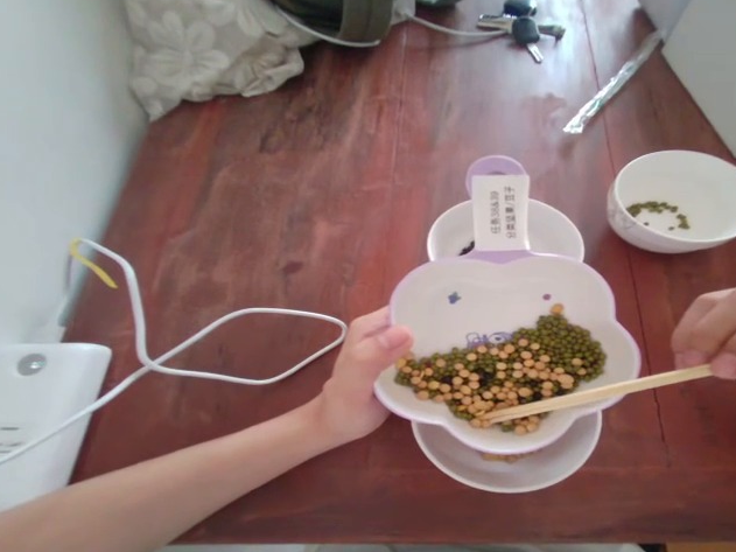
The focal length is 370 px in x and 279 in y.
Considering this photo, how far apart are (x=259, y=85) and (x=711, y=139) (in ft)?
1.60

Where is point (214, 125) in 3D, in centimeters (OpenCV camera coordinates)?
(-15.0, -20.1, 46.1)

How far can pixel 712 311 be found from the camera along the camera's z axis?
0.14 metres

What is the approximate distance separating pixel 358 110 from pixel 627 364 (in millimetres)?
427

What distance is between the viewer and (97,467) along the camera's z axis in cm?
30.6

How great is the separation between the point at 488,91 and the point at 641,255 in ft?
0.98

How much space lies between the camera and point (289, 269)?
355 millimetres

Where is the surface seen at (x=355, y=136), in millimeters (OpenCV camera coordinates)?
(-7, -189, 426)

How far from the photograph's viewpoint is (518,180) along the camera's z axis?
0.19 meters

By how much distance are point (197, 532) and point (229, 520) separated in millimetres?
23

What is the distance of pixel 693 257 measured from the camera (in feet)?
0.95

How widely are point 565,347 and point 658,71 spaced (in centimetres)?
48.2

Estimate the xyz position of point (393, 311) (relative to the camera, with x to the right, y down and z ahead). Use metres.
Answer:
(0.014, 0.025, 0.194)

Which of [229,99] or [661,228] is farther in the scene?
[229,99]

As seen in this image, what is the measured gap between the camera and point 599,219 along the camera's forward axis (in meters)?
0.32

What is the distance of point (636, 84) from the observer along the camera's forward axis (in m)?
0.40

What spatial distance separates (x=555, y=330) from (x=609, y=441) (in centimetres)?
14.3

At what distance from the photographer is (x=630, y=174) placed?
0.928 ft

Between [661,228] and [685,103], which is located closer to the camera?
[661,228]

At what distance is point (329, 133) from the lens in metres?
0.43
